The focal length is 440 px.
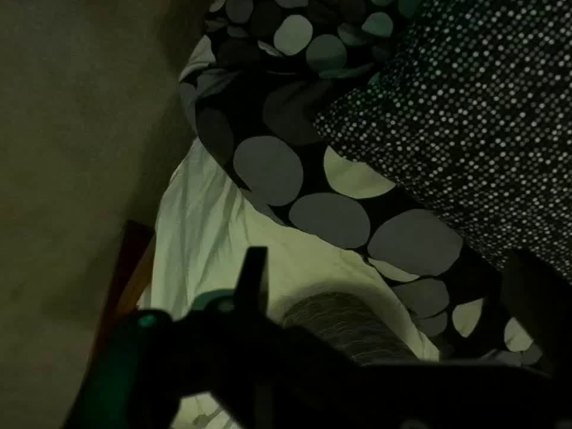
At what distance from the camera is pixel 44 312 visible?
5.054 ft

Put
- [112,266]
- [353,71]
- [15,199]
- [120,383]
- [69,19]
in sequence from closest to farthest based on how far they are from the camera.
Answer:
[120,383]
[353,71]
[69,19]
[15,199]
[112,266]

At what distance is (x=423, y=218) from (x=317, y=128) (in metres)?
0.18

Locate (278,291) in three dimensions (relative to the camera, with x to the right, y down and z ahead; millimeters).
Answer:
(-11, 124, 709)

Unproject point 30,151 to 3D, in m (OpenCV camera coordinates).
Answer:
(-0.722, -0.178, 1.268)

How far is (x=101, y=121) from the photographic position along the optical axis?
1262 mm

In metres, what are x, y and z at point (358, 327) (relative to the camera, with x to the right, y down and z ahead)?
(0.105, 0.163, 0.625)

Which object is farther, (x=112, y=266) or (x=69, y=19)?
(x=112, y=266)

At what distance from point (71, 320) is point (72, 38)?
3.138ft

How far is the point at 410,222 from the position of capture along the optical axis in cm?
55.8

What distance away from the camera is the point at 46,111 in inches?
48.22

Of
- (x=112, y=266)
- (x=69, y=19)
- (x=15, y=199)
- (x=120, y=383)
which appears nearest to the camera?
(x=120, y=383)

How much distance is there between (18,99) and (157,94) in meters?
0.36

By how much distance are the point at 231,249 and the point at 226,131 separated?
0.18 m

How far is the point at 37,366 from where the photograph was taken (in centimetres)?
165.3

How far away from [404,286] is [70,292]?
1.25 meters

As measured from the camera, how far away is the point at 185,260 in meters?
0.71

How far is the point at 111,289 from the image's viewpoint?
43.99 inches

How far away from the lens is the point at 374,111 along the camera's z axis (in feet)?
1.51

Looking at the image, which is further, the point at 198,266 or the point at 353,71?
the point at 198,266

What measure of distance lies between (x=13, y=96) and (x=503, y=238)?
1.25 m

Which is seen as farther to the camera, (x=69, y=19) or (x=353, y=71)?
(x=69, y=19)

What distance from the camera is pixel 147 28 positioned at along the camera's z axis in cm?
117.0
